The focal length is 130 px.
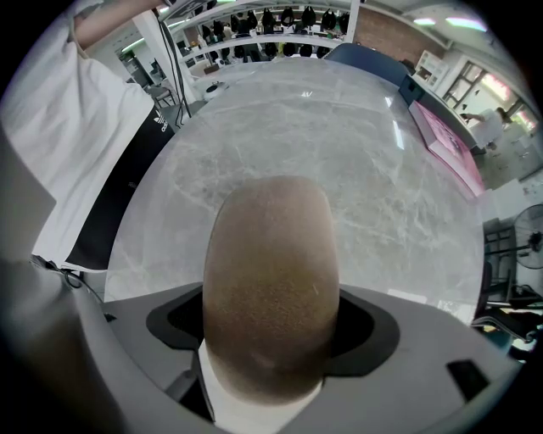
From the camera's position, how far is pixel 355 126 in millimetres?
140

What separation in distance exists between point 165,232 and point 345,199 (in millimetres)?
197

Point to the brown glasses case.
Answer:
(272, 279)

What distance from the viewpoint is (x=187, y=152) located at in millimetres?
148

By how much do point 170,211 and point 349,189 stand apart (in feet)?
0.66

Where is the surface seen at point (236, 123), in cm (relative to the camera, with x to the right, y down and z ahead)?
(-4.5, -13.9, 15.3)

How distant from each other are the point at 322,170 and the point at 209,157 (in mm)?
135

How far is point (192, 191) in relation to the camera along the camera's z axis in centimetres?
13.2

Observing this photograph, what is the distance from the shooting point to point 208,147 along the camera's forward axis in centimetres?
14.6

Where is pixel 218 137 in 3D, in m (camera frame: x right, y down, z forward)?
(-0.067, -0.112, 0.149)

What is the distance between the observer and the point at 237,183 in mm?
128

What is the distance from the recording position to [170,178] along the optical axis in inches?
5.56

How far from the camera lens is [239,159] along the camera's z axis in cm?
13.6

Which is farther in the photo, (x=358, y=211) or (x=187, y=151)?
(x=187, y=151)

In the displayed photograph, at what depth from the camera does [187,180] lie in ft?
0.45

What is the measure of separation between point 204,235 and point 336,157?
166 mm

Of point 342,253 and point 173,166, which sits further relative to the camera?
point 173,166

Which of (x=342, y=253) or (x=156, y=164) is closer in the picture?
(x=342, y=253)
